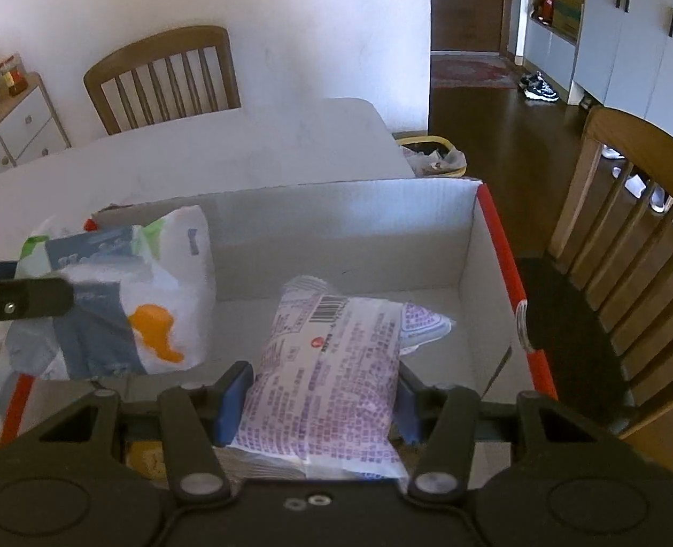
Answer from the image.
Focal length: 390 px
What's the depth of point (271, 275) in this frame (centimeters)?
Approximately 29.8 cm.
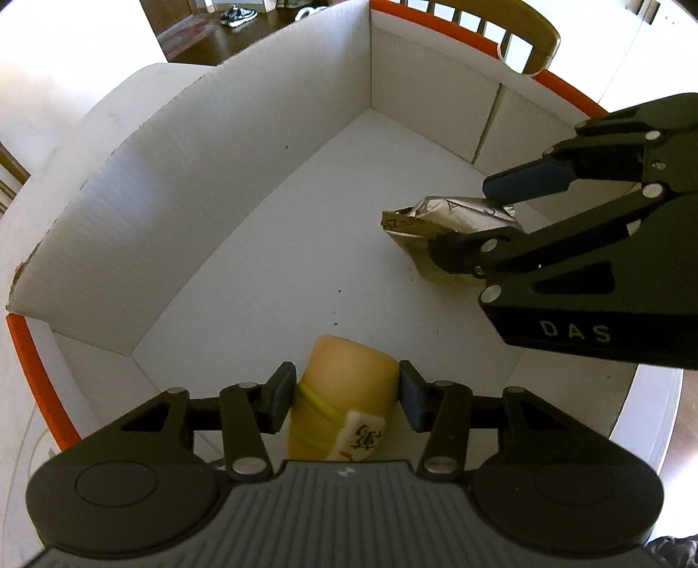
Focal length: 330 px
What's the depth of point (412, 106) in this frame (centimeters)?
Approximately 21.8 cm.
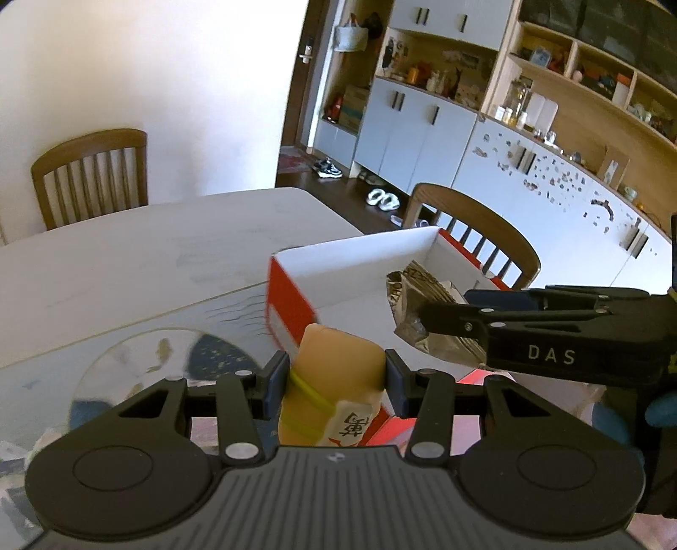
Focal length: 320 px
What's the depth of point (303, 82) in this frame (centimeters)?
Approximately 269.5 cm.
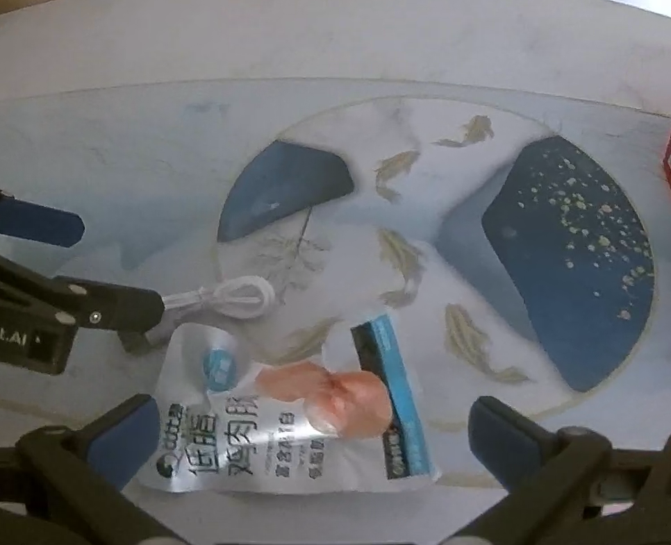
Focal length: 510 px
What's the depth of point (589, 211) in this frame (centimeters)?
Approximately 27.5 cm.
